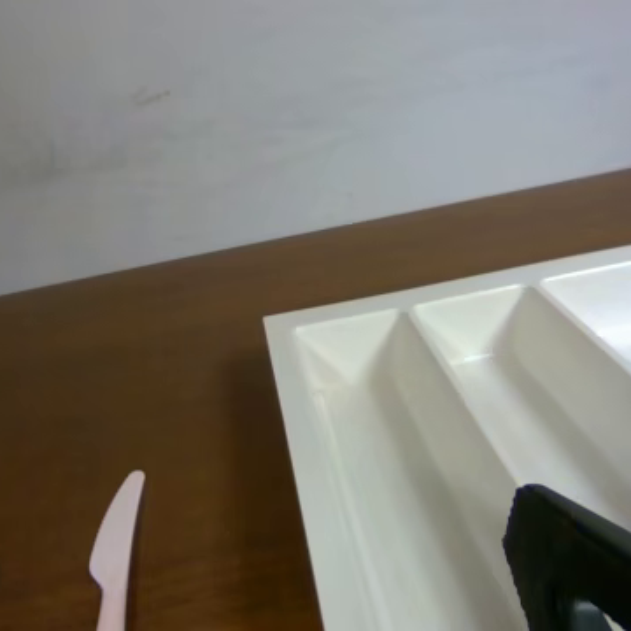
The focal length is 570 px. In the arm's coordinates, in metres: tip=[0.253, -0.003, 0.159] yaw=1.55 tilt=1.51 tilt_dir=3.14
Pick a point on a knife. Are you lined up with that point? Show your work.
Knife: pixel (109, 563)
Spot straight below the gripper: below the picture
Error right in the picture ≈ -0.101 m
Error up in the picture ≈ 0.128 m
Picture right, in the arm's axes = (cos(yaw), sin(yaw)) = (cos(1.55), sin(1.55)) = (0.021, 1.000)
Picture up, in the arm's axes = (-sin(yaw), cos(yaw)) = (-1.000, 0.021)
Move = error right × picture right + error up × picture up = -0.101 × (0.021, 1.000) + 0.128 × (-1.000, 0.021) = (-0.130, -0.098) m
Goal = tip + move = (0.253, -0.003) + (-0.130, -0.098) = (0.123, -0.101) m
Distance to move = √((-0.130)² + (-0.098)²) = 0.163 m
Lined up (within 0.02 m)? 0.163 ≥ 0.02, so no
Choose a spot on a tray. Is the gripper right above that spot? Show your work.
Tray: pixel (588, 374)
Spot straight below the gripper: below the picture
Error right in the picture ≈ 0.169 m
Error up in the picture ≈ 0.191 m
Picture right, in the arm's axes = (cos(yaw), sin(yaw)) = (cos(1.55), sin(1.55)) = (0.021, 1.000)
Picture up, in the arm's axes = (-sin(yaw), cos(yaw)) = (-1.000, 0.021)
Move = error right × picture right + error up × picture up = 0.169 × (0.021, 1.000) + 0.191 × (-1.000, 0.021) = (-0.187, 0.173) m
Goal = tip + move = (0.253, -0.003) + (-0.187, 0.173) = (0.066, 0.170) m
Distance to move = √((-0.187)² + 0.173²) = 0.255 m
Lined up (within 0.02 m)? 0.255 ≥ 0.02, so no
